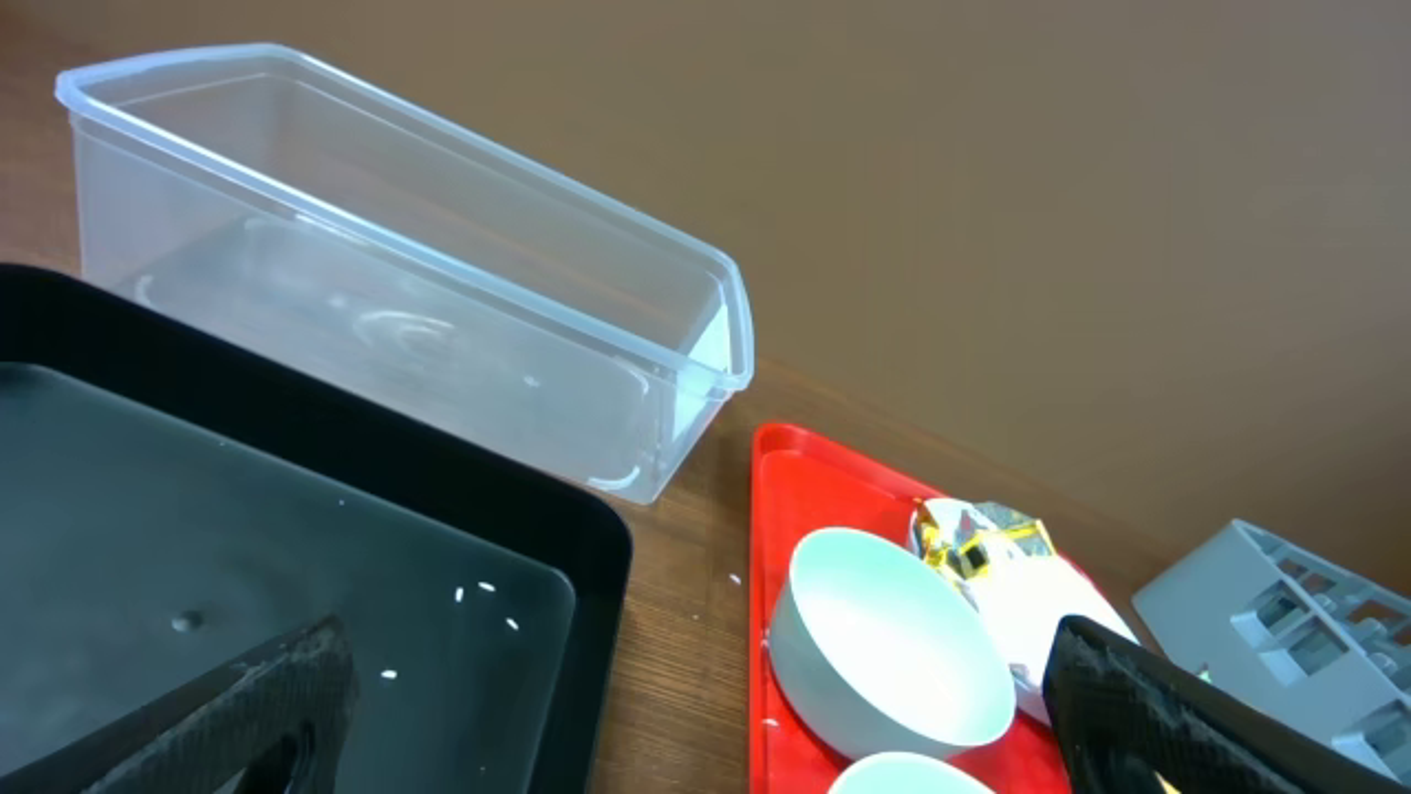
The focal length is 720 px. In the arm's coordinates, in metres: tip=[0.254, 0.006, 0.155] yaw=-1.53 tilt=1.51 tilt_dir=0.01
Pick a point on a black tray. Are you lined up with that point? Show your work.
Black tray: pixel (76, 331)
Spot straight below the gripper: below the image
Gap right in the image ≈ -0.204 m
Gap up in the image ≈ 0.186 m
Image right, in the arm's axes = (cos(yaw), sin(yaw)) = (cos(-1.53), sin(-1.53)) = (0.041, -0.999)
Image up, in the arm's axes = (-sin(yaw), cos(yaw)) = (0.999, 0.041)
Move = gap right * image right + gap up * image up = -0.204 * (0.041, -0.999) + 0.186 * (0.999, 0.041) = (0.177, 0.211) m
New position = tip + move = (0.254, 0.006) + (0.177, 0.211) = (0.431, 0.217) m
Length of the move = sqrt(0.177^2 + 0.211^2) = 0.275 m
Lined up (within 0.02 m)? 0.275 >= 0.02, so no
